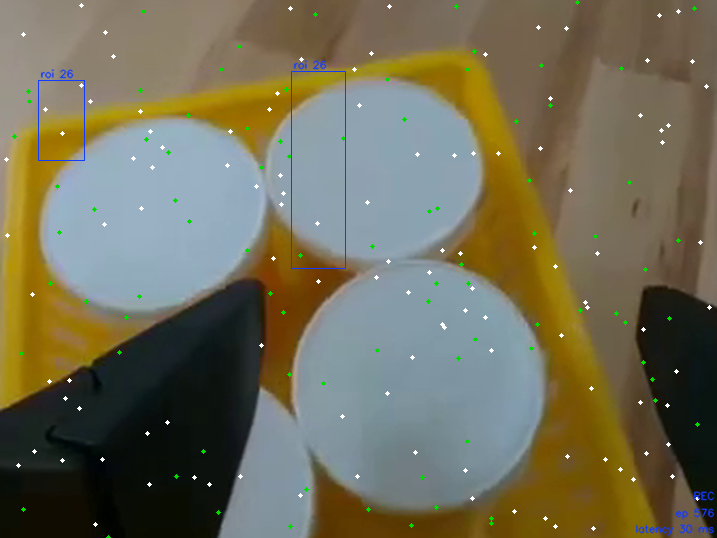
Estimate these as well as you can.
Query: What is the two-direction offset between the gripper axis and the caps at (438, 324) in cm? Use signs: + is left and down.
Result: [+0.3, +0.8]
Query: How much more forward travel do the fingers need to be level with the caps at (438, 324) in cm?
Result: 1.3
